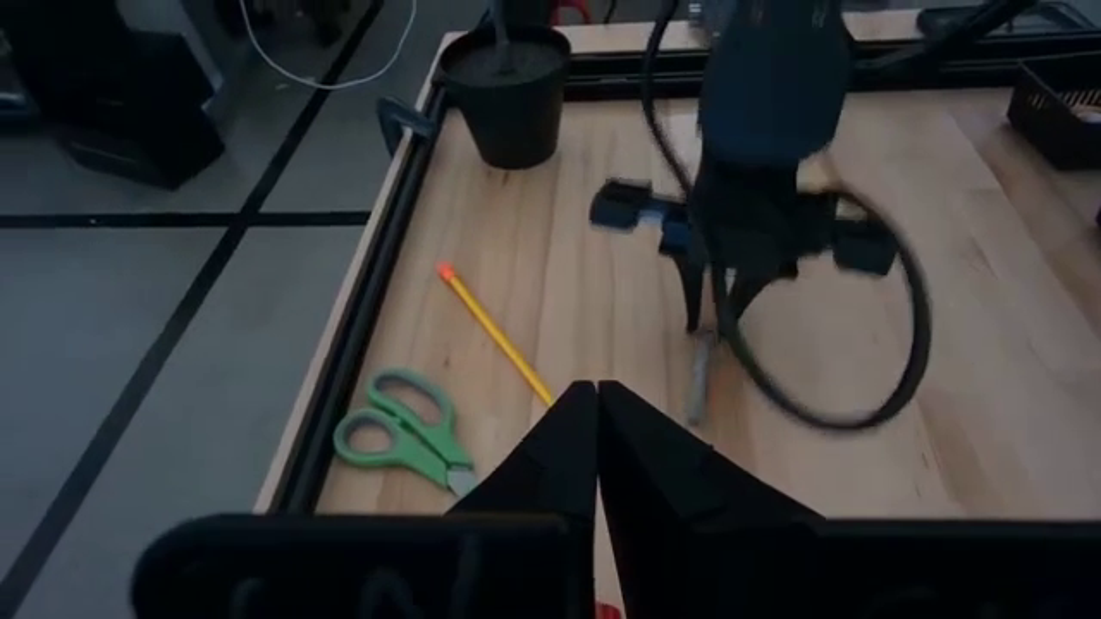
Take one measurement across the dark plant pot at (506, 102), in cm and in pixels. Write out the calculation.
Physical size ~ 10.1 cm
Opposite edges: (451, 97), (563, 97)
Size in pixels = 563 - 451 = 112 px
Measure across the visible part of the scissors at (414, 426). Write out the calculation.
Physical size ~ 6.2 cm
Opposite edges: (403, 465), (429, 380)
Size in pixels = sqrt((429 - 403)**2 + (465 - 380)**2) = 89 px
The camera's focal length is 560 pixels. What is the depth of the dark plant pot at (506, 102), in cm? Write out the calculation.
Depth = focal length * physical size / size in pixels = 560 * 10.1 / 112 = 50.5 cm
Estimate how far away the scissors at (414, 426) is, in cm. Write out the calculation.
Depth = focal length * physical size / size in pixels = 560 * 6.2 / 89 = 39.0 cm
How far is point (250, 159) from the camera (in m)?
2.107
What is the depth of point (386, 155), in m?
2.062
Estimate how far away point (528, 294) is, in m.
0.447
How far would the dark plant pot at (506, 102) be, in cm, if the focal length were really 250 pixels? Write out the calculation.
Depth = focal length * physical size / size in pixels = 250 * 10.1 / 112 = 22.5 cm
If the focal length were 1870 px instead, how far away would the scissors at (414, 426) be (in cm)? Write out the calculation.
Depth = focal length * physical size / size in pixels = 1870 * 6.2 / 89 = 130.3 cm
